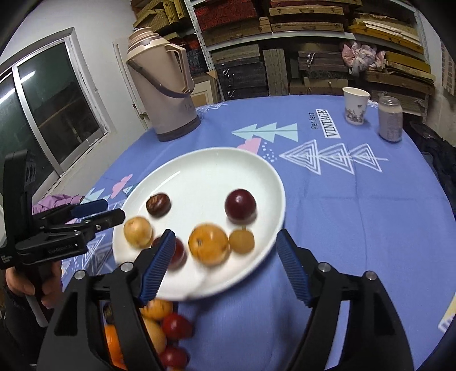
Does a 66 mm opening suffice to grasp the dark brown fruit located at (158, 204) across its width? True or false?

true

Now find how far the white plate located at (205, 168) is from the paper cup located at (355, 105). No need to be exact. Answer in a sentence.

The paper cup located at (355, 105) and the white plate located at (205, 168) sit about 376 mm from each other.

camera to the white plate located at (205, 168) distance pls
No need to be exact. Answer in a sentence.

The depth of the white plate located at (205, 168) is 314 mm.

